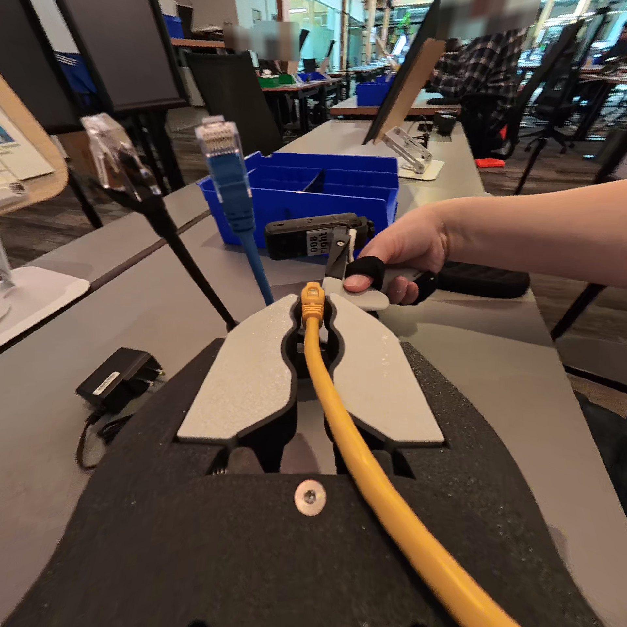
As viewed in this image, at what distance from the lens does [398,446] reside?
0.063 m

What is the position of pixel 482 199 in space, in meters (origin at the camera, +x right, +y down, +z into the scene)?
(0.159, -0.107, 0.247)

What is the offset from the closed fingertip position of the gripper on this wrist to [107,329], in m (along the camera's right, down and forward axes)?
(-0.248, 0.027, 0.173)

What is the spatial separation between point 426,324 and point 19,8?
1219mm

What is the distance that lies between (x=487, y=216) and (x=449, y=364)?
5.74 inches

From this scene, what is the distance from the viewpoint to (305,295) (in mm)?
126

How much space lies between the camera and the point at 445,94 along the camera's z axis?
5.681ft

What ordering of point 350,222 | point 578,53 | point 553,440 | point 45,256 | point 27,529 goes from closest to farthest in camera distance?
point 27,529
point 553,440
point 350,222
point 45,256
point 578,53

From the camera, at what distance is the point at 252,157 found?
0.516 m

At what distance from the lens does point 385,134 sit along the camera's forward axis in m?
0.808

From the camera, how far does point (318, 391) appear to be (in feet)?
0.228

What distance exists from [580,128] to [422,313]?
5.585 meters

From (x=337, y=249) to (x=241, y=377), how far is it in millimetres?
176

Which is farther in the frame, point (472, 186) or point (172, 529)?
point (472, 186)

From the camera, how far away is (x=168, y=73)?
30.14 inches

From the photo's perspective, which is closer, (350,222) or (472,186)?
(350,222)

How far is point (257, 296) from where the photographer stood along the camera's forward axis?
359 millimetres

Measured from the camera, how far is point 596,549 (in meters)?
0.166

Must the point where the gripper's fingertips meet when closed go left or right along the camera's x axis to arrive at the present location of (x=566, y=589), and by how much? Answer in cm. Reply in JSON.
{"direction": "right", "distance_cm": 4.2}

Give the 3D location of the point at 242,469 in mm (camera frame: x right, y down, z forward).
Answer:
(-15, 34, 56)

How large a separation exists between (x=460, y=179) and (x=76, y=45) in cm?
102.9

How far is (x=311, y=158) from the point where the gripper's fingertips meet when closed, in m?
0.475

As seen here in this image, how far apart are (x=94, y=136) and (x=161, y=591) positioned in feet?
0.368

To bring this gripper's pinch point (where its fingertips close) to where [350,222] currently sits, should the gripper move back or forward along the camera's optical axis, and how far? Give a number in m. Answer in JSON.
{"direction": "forward", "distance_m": 0.155}

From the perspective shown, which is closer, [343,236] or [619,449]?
[343,236]

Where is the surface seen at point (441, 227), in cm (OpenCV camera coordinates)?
(12.3, -8.3, 25.4)

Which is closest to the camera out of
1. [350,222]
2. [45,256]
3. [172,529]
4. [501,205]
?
[172,529]
